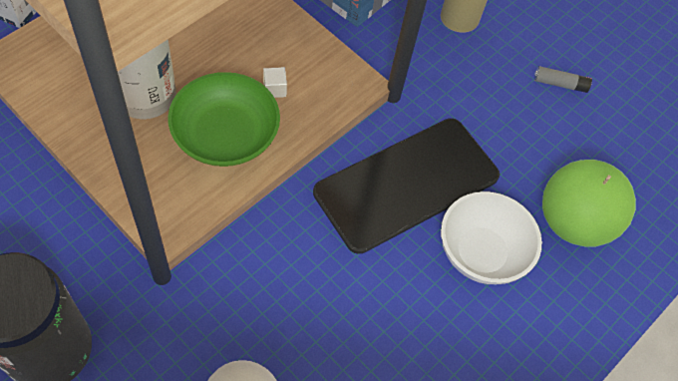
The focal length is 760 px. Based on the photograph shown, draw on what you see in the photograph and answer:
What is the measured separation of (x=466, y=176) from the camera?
0.67 m

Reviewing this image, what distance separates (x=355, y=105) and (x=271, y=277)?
7.01 inches

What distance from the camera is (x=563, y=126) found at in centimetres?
71.3

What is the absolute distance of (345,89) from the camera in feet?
2.27

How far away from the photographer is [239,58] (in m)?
0.70

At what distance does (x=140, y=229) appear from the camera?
516mm

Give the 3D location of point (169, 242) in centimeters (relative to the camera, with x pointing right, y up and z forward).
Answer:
(-13.5, -4.2, 60.4)

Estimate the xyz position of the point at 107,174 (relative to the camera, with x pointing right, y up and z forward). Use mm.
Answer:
(-194, 14, 629)

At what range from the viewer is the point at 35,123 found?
25.47 inches

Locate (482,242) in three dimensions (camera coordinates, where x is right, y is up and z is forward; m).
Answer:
(0.119, -0.044, 0.642)

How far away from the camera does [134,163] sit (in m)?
0.44

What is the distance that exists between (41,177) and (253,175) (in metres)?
0.18

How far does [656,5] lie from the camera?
798mm

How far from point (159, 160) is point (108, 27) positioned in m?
0.27

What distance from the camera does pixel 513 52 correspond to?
752 mm

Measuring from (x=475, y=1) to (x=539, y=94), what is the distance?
0.11 metres
